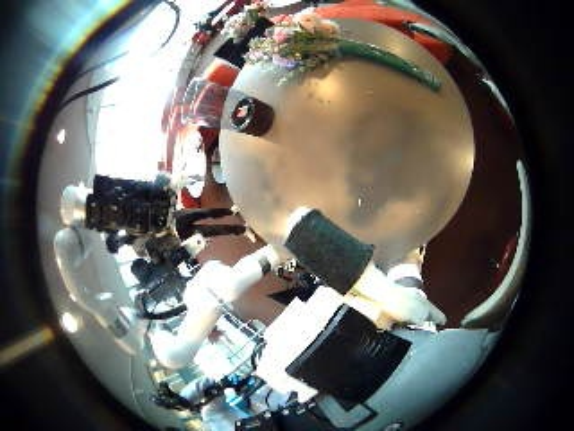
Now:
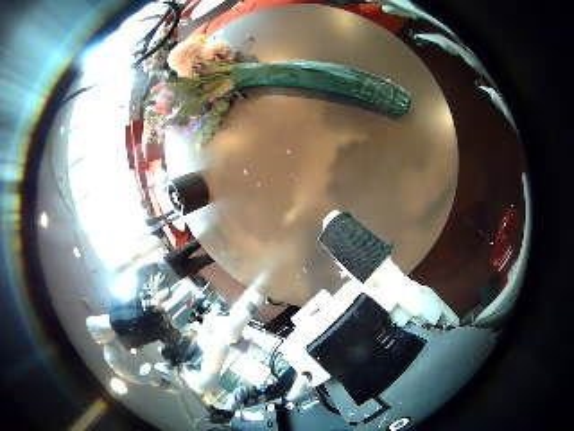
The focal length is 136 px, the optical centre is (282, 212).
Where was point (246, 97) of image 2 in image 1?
[342, 59]
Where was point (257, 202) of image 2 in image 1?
[330, 126]
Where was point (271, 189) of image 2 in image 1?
[349, 116]
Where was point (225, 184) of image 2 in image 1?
[299, 112]
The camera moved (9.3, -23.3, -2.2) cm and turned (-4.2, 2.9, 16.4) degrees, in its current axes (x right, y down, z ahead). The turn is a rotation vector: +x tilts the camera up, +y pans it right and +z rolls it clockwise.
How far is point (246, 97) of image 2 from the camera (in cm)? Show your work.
In image 1: (342, 59)
Lens distortion: too large to triangulate
Depth by eye ≈ 20.4 cm
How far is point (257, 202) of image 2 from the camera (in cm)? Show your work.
In image 1: (330, 126)
Lens distortion: too large to triangulate
Depth by eye ≈ 29.8 cm
